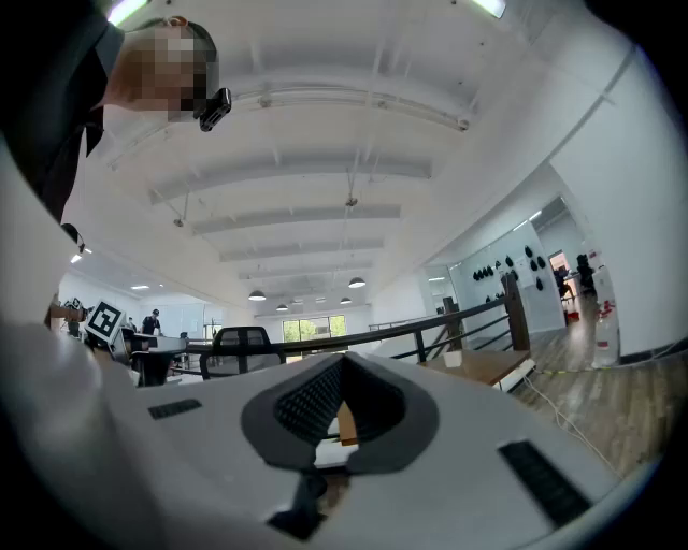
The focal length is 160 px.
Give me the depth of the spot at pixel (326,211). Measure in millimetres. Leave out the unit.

3823

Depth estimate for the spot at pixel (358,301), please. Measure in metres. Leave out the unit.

7.408

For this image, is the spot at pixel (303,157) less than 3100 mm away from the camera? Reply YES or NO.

YES.

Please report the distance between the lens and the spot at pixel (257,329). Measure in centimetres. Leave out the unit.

93.2

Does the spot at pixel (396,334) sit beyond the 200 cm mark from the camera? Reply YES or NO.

NO.

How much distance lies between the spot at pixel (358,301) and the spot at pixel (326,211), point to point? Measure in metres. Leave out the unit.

4.758

